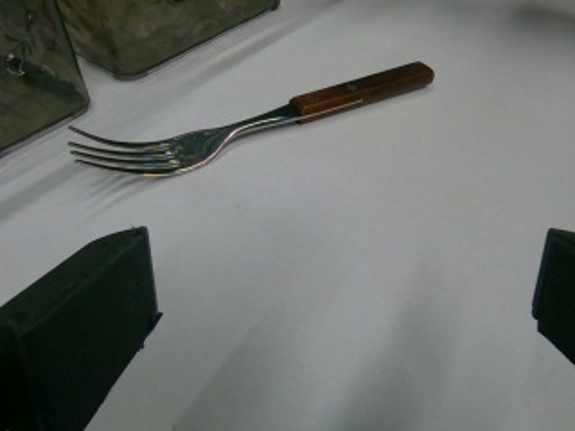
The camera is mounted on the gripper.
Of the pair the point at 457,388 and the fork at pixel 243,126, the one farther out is the fork at pixel 243,126.
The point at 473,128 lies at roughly 219 mm from the camera.
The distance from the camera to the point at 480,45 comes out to 290 mm.
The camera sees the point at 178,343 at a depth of 128 mm.
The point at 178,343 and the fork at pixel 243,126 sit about 110 mm from each other.
